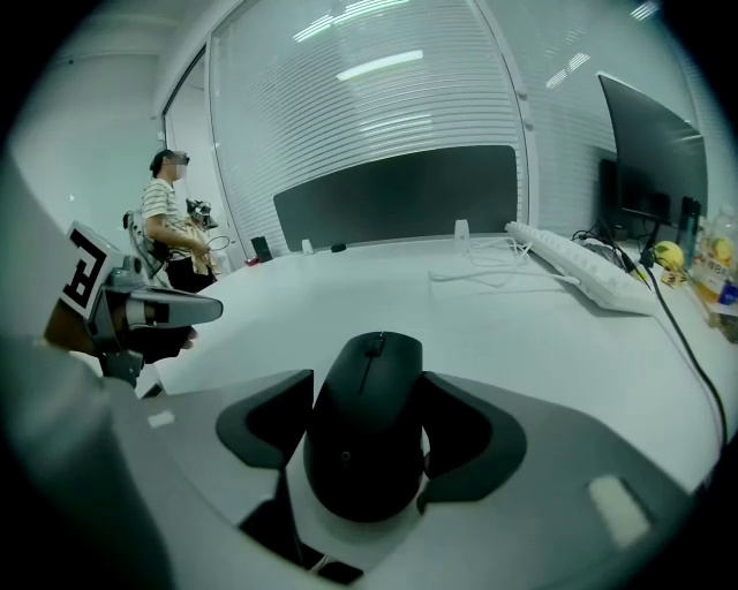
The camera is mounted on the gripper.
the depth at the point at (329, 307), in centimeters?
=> approx. 26.0 cm
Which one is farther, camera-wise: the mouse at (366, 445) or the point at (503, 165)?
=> the point at (503, 165)
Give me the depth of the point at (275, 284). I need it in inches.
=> approx. 16.3 in
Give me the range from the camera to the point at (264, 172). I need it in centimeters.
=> approx. 56.8 cm
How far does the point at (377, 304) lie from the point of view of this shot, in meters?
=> approx. 0.241 m
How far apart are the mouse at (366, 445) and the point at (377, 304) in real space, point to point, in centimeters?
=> approx. 18.2 cm
